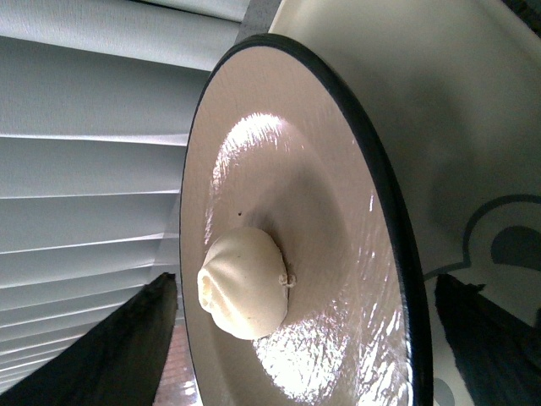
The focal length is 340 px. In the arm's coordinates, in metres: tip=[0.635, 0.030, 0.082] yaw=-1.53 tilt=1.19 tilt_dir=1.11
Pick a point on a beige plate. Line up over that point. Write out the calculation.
Beige plate: pixel (276, 164)
Where the gripper would land: (422, 267)
Offset right in the picture ~ -0.059 m
Offset up in the picture ~ 0.038 m
Picture right, in the arm's axes = (cos(yaw), sin(yaw)) = (cos(-1.53), sin(-1.53)) = (0.041, -0.999)
Picture up, in the arm's axes = (-sin(yaw), cos(yaw)) = (0.999, 0.041)
Move = offset right * picture right + offset up * picture up = -0.059 * (0.041, -0.999) + 0.038 * (0.999, 0.041) = (0.036, 0.060) m
Goal = tip + move = (0.635, 0.030) + (0.036, 0.060) = (0.671, 0.090) m
Length of the move = sqrt(0.036**2 + 0.060**2) = 0.070 m
Lined up already (within 0.02 m)? 0.070 >= 0.02, so no
